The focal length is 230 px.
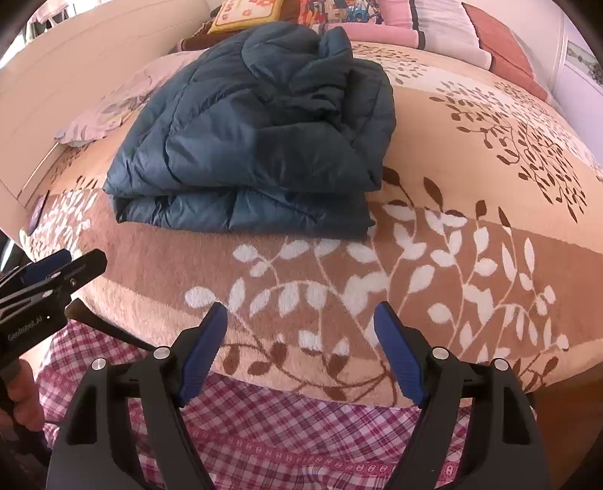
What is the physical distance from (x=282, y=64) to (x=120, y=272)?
0.271m

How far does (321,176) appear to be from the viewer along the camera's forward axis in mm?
134

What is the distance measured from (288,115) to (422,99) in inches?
12.59

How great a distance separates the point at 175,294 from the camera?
19.3cm

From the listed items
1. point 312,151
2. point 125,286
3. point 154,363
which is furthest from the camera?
point 125,286

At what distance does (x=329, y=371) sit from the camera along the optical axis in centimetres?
15.2

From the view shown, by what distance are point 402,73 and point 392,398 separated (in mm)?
567

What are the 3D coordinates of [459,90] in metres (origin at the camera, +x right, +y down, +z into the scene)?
(0.343, -0.337, 0.338)

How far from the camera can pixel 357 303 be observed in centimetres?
17.2

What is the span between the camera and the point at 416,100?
306 millimetres

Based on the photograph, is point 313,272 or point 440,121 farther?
point 440,121

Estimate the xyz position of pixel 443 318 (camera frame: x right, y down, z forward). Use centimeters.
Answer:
(11.3, 5.8, 15.6)

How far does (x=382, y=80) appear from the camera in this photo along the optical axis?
197 mm

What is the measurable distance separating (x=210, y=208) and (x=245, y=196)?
0.033 metres

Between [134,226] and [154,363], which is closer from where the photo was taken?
[154,363]

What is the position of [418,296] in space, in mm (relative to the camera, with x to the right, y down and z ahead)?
(93, 41, 167)

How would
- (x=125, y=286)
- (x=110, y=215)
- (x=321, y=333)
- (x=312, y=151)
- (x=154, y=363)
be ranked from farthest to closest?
1. (x=110, y=215)
2. (x=125, y=286)
3. (x=321, y=333)
4. (x=312, y=151)
5. (x=154, y=363)

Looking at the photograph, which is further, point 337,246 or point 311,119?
point 337,246

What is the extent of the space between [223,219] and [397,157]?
0.197m

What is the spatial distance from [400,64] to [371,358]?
63.2 centimetres

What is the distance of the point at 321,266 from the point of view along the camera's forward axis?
0.624 ft

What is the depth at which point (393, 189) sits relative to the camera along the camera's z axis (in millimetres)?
216

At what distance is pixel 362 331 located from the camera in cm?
16.3
